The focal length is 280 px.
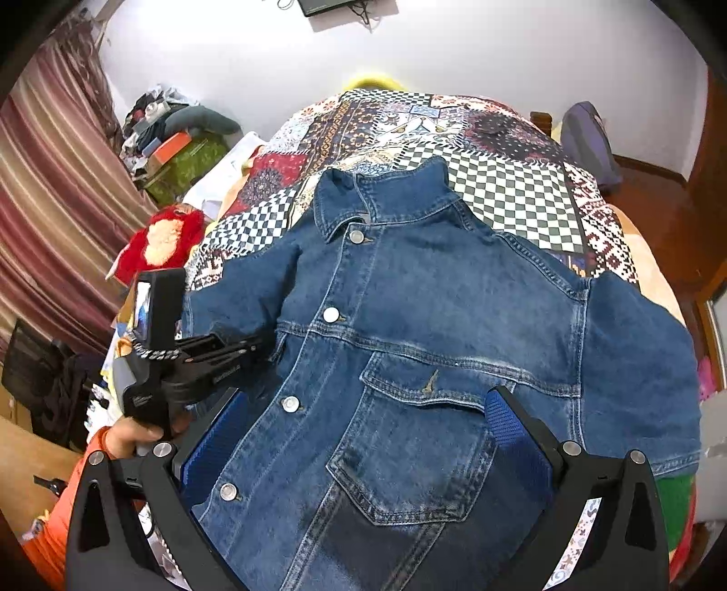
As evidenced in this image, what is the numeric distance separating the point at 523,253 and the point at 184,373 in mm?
341

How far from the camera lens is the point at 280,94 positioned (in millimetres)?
1199

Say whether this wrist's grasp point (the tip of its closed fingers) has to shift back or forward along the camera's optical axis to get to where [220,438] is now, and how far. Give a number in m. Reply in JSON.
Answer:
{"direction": "back", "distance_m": 0.048}

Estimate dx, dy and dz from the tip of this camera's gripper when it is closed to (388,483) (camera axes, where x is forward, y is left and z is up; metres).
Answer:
(0.041, -0.015, -0.091)

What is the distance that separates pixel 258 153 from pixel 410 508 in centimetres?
78.4

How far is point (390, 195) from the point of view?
12.95 inches

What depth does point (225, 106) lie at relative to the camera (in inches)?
49.11

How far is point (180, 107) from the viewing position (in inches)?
42.40

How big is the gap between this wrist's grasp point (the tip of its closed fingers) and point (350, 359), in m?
0.142

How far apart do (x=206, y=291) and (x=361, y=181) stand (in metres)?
0.300

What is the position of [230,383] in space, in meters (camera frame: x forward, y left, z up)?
(0.209, 0.114, -0.065)

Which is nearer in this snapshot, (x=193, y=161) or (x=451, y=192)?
(x=451, y=192)

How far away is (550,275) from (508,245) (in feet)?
0.190

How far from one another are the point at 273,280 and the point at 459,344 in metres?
0.244

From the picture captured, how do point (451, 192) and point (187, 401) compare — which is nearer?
point (187, 401)

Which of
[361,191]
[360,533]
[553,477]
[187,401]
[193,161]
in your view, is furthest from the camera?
[193,161]

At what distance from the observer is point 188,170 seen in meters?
1.229

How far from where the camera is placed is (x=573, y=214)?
0.936ft

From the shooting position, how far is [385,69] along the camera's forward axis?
1024 mm

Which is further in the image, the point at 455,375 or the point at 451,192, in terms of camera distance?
the point at 451,192

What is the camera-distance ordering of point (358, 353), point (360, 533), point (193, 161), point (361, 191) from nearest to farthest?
point (360, 533), point (358, 353), point (361, 191), point (193, 161)

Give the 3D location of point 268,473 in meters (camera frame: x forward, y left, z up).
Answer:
(0.186, 0.078, -0.134)

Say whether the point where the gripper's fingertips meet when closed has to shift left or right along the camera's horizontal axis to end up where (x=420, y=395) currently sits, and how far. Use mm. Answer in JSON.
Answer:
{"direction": "right", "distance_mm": 44}

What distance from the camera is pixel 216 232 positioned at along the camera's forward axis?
49.5cm

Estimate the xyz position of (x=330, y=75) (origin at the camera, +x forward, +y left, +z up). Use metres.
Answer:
(1.085, 0.190, 1.210)

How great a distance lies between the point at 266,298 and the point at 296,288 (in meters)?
0.045

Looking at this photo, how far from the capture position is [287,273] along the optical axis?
352mm
